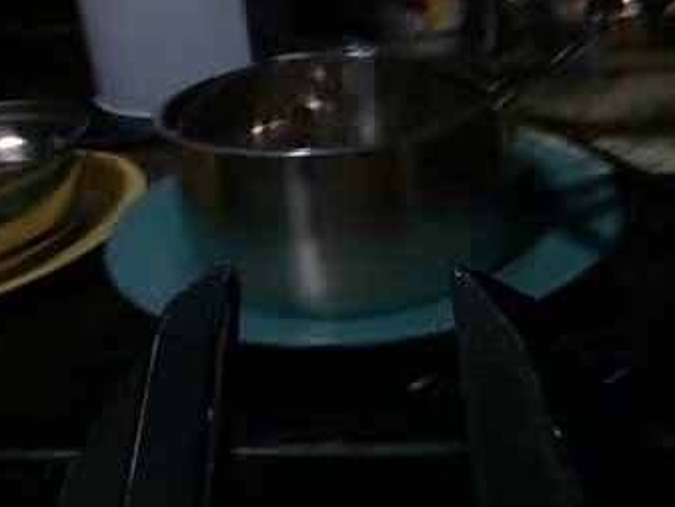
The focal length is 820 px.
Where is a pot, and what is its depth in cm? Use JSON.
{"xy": [347, 175], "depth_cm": 27.7}
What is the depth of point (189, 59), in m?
0.56
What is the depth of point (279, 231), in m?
0.29
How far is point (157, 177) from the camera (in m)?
0.48
